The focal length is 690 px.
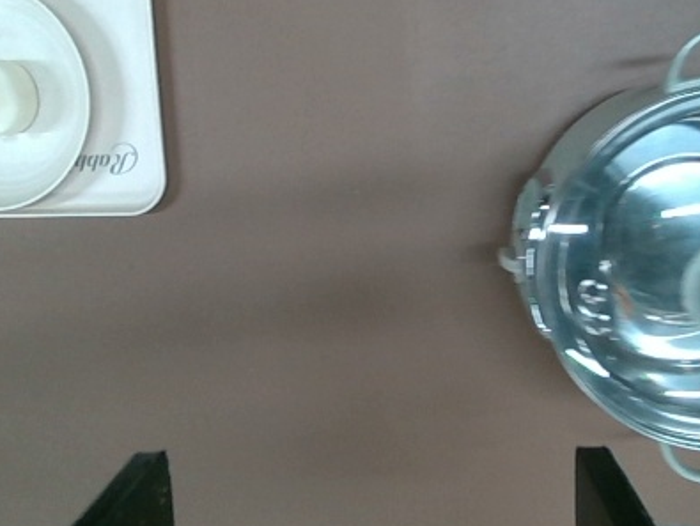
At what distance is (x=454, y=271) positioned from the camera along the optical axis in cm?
58.2

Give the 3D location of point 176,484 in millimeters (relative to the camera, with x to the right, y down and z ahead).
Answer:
(-162, 209, 685)

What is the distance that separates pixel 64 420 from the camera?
69.2 cm

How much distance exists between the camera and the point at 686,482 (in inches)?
23.04

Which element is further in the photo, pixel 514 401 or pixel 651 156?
pixel 514 401

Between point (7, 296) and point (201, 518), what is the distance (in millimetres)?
276

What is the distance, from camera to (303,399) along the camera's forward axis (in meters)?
0.638

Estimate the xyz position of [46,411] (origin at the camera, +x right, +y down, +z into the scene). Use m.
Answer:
(-0.286, 0.140, 0.693)

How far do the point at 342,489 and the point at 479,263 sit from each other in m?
0.250

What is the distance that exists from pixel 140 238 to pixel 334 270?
17.7cm

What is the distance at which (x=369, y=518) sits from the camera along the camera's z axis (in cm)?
65.3

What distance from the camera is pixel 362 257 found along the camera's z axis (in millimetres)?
596

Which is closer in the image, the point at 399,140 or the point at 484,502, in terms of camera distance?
the point at 399,140

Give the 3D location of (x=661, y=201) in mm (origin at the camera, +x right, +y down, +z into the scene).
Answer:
(240, -47, 505)

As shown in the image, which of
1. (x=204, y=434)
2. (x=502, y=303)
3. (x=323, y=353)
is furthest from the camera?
(x=204, y=434)

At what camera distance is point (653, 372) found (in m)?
0.494

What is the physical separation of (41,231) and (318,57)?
302 millimetres

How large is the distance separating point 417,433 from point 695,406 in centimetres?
24.5

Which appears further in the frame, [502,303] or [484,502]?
[484,502]

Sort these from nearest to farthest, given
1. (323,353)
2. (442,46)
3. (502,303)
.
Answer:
1. (442,46)
2. (502,303)
3. (323,353)

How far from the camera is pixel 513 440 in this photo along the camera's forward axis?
608 mm

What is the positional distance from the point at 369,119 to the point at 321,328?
18.9 centimetres

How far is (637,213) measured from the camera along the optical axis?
0.510 m
